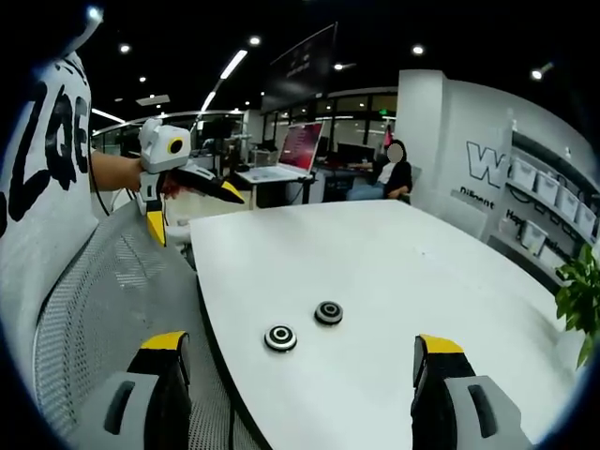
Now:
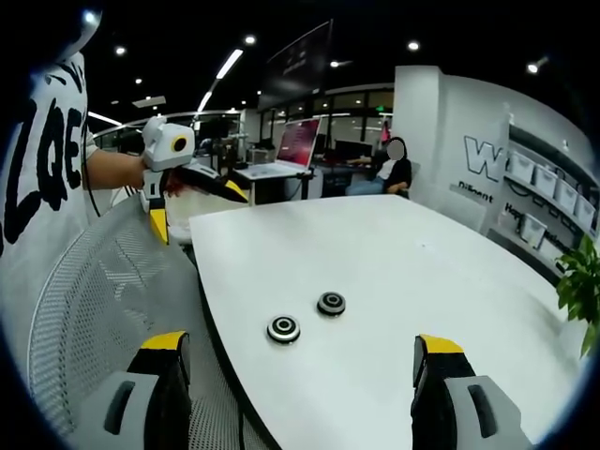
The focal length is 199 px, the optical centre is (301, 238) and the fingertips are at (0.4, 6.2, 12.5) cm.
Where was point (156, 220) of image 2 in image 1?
[153, 222]
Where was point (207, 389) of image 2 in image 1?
[205, 393]
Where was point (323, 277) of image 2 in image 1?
[321, 283]
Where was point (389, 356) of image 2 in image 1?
[385, 364]
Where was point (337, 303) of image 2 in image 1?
[335, 312]
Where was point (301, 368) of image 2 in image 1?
[298, 375]
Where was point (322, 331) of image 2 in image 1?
[319, 340]
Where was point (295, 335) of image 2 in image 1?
[292, 343]
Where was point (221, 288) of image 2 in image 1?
[220, 291]
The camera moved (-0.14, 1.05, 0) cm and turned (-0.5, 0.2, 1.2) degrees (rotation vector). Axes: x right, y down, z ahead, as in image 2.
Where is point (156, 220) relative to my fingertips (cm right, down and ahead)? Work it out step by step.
In image 1: (153, 222)
Lens distortion: too large to triangulate
Estimated depth ≈ 22.6 cm
Right of the camera ≈ -20.7 cm
Down from the camera ≈ -2.5 cm
Offset = (right, down, depth) − fingertips = (-20.7, -2.5, 22.6) − (0.4, 6.2, 12.5) = (-21.1, -8.7, 10.1) cm
Between the fingers? no
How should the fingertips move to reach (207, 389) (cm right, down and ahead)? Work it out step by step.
In image 1: (205, 393)
Lens distortion: too large to triangulate
Estimated depth ≈ 15.3 cm
Right of the camera ≈ -10.4 cm
Down from the camera ≈ 16.6 cm
Offset = (right, down, depth) − fingertips = (-10.4, 16.6, 15.3) − (0.4, 6.2, 12.5) = (-10.8, 10.4, 2.8) cm
Between the fingers? no
